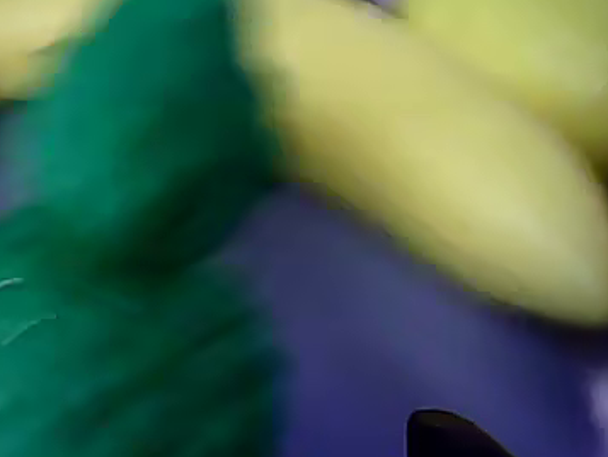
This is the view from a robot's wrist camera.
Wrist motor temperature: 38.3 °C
- Depth estimate for the spot at pixel (96, 406), please.
- 4.4 in
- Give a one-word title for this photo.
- Blur
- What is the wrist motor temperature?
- 38.3 °C
- Which is the closer of the two, the yellow-green fruit at pixel (564, 24) or pixel (176, 104)?
- Pixel (176, 104)
- how far between the yellow-green fruit at pixel (564, 24) and the spot at pixel (96, 406)
- 5.7 in
- How far is pixel (535, 302) from me, looking through this camera?
- 7.5 in
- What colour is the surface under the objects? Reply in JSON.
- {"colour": "purple-blue"}
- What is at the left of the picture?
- It is a blurry green object with a rough, soft-looking surface.
